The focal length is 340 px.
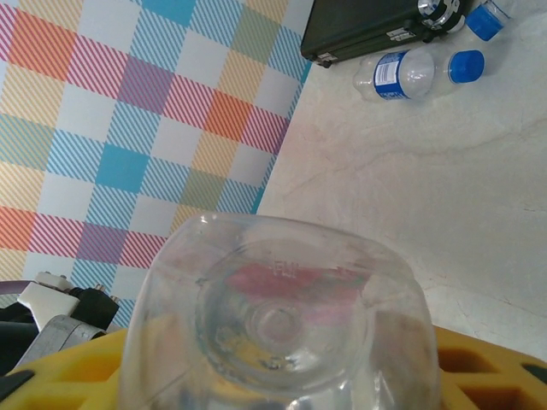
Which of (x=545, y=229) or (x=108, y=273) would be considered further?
(x=108, y=273)

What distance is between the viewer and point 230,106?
72.0 cm

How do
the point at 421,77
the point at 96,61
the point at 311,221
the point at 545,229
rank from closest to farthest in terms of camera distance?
the point at 545,229 < the point at 421,77 < the point at 311,221 < the point at 96,61

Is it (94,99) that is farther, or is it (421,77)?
(94,99)

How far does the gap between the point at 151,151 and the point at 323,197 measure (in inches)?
14.73

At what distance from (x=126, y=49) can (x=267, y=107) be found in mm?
299

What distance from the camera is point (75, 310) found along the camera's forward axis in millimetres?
155

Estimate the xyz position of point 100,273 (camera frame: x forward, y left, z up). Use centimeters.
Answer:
(74.0, 37.5, -15.0)

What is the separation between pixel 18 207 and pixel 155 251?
0.275 m

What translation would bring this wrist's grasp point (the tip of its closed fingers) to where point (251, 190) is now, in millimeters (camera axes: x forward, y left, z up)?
(713, 44, 74)

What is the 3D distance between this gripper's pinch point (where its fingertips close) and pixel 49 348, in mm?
106

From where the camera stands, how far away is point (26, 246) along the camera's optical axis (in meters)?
0.668

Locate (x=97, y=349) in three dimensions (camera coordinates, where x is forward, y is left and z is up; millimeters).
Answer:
(71, 37, -31)

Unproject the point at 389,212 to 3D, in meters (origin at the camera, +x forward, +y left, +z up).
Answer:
(0.416, -0.148, -0.008)

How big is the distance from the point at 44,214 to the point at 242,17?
55.8 centimetres

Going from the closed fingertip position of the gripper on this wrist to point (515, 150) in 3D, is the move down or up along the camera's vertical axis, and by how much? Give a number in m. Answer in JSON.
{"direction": "up", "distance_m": 0.085}

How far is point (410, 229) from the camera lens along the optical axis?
0.382 meters

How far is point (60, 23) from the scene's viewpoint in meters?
0.568

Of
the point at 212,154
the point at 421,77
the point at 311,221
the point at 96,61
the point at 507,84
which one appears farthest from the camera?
the point at 212,154

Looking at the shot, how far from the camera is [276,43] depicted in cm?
71.1

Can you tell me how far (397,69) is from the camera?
14.95 inches

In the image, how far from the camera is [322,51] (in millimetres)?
553

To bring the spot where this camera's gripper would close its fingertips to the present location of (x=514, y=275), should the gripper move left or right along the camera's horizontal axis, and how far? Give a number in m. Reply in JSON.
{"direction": "right", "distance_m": 0.203}

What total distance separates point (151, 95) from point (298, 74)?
321mm

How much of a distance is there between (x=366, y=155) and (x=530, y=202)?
22.6 centimetres

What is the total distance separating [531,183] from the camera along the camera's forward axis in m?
0.284

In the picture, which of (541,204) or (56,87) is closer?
(541,204)
